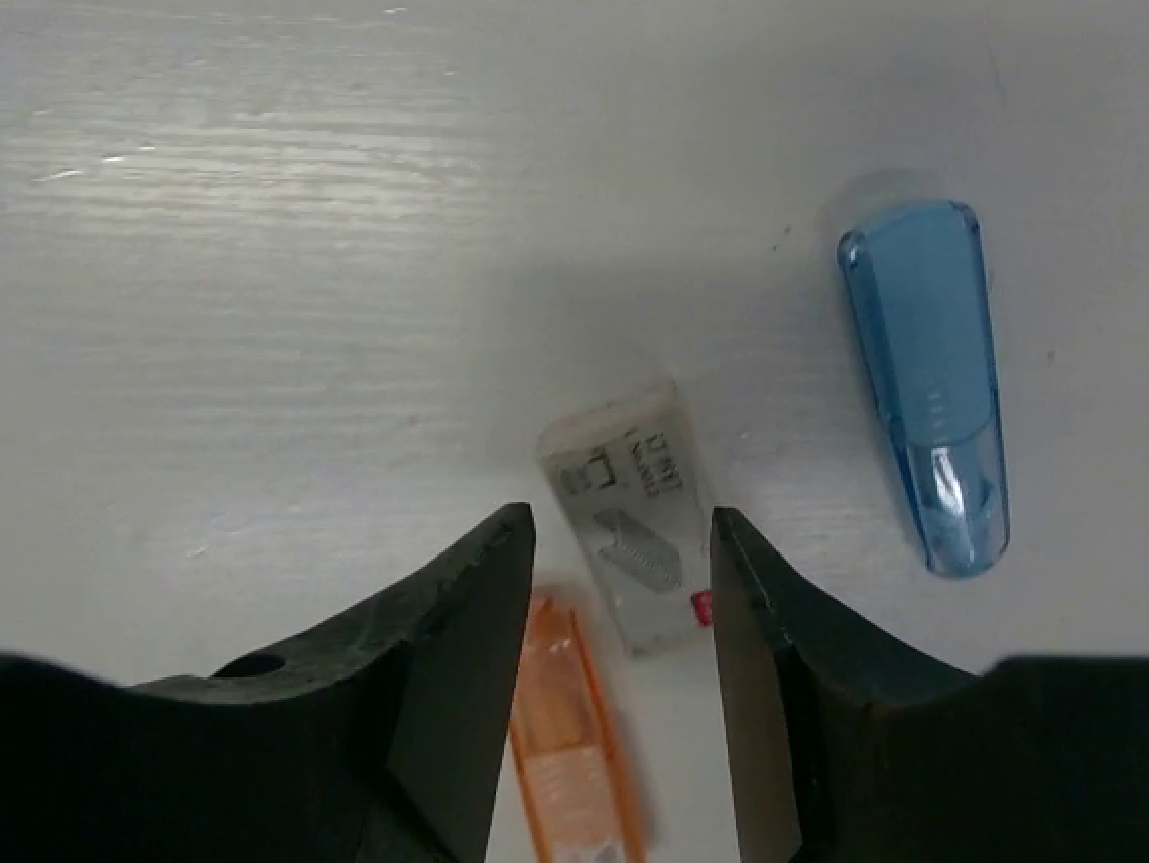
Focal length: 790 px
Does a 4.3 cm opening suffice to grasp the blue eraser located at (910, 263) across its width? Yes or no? Yes.
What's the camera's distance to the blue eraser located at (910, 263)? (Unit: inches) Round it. Approx. 6 in.
